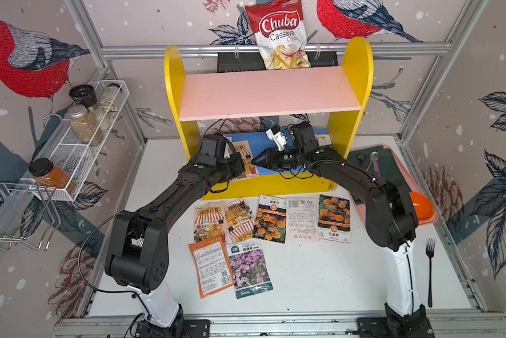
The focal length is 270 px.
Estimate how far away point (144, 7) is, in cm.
86.7
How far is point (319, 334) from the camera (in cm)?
75.7
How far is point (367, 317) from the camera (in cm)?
76.5
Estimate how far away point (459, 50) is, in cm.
93.3
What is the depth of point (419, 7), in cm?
86.9
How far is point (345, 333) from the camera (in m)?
0.758
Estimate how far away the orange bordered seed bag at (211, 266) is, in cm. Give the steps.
Edges: (205, 239), (217, 292)
Physical size ≈ 16.9 cm
Apparent size = √((217 - 205)² + (292 - 239)²) = 54 px
Depth = focal length · physical size / apparent size = 270 · 16.9 / 54 = 84.5 cm
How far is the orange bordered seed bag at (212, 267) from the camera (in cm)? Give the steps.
Edges: (195, 271), (228, 263)
Physical size ≈ 10.7 cm
Apparent size = √((228 - 195)² + (271 - 263)²) = 34 px
Depth = focal length · physical size / apparent size = 270 · 10.7 / 34 = 85.0 cm
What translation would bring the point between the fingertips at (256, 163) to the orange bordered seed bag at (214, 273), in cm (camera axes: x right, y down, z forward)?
-12.9, 33.9, -7.6
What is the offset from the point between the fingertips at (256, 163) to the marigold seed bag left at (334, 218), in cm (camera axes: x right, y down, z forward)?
27.8, 19.5, 4.5
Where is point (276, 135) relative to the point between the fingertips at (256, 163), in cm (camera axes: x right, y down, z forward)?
6.7, -9.3, -3.7
